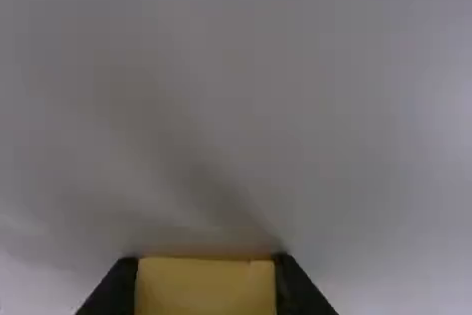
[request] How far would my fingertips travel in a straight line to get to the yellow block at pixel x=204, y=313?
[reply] About 0.4in.
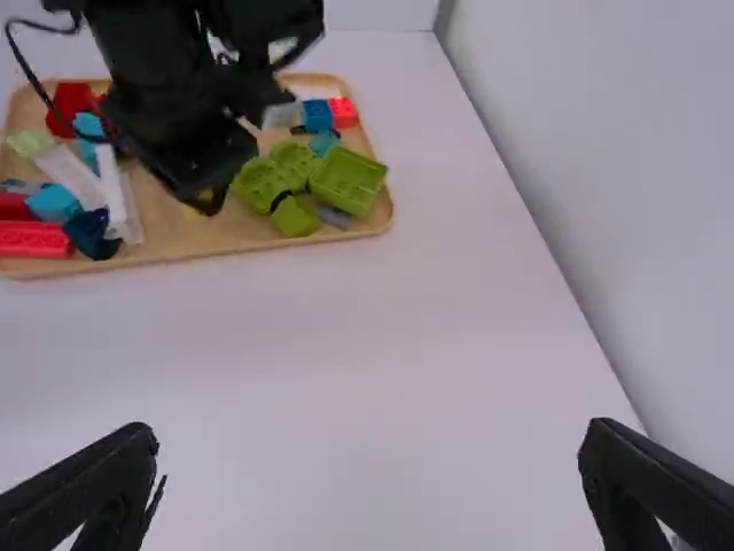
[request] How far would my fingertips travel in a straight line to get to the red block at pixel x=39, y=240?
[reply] About 16.4in.
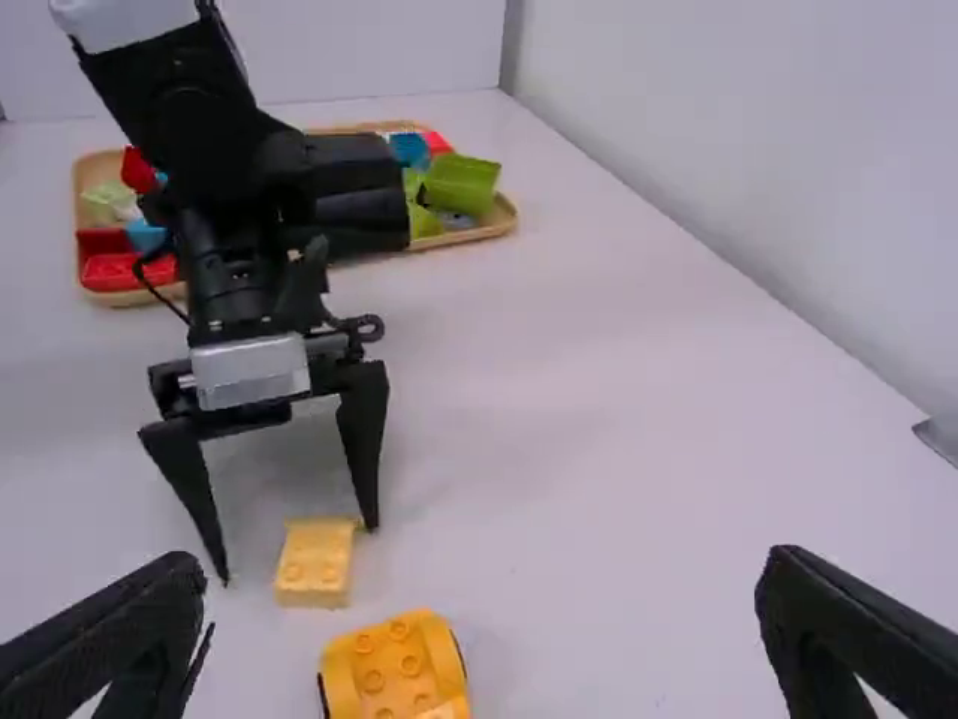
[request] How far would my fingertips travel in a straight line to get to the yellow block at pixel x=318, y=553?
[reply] About 8.6in.
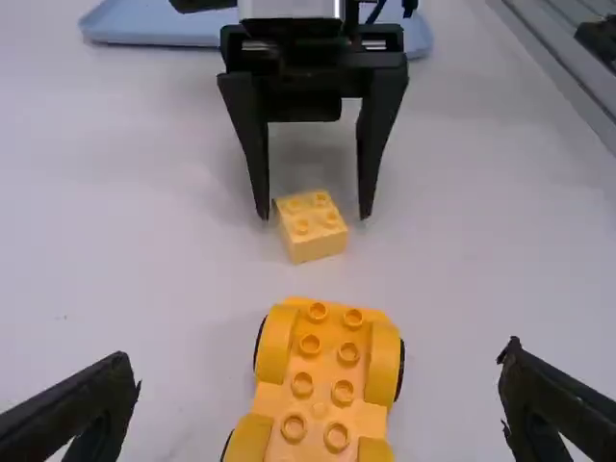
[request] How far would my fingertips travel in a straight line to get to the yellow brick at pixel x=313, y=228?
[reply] About 4.7in.
